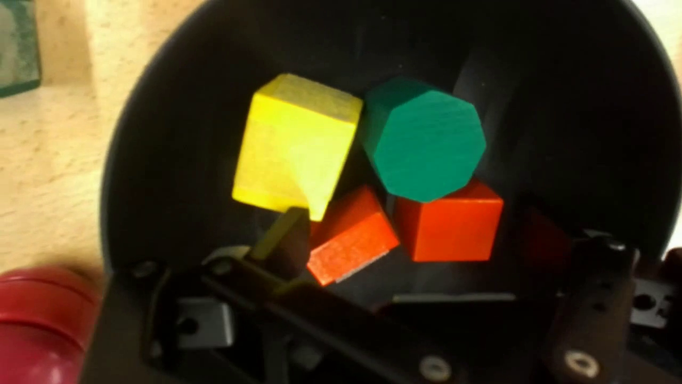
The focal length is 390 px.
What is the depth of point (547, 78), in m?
0.15
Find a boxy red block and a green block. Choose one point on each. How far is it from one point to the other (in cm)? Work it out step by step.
Boxy red block: at (446, 227), depth: about 14.9 cm
Green block: at (422, 139), depth: about 12.8 cm
Difference in the image plane: about 3.3 cm
Depth difference = 14.9 - 12.8 = 2.1 cm
Total distance = sqrt(difference in the image plane^2 + depth difference^2) = sqrt(3.3^2 + 2.1^2) = 3.9 cm
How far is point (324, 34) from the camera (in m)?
0.14
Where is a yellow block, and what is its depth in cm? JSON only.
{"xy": [304, 115], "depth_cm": 12.3}
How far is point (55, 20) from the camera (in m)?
0.14
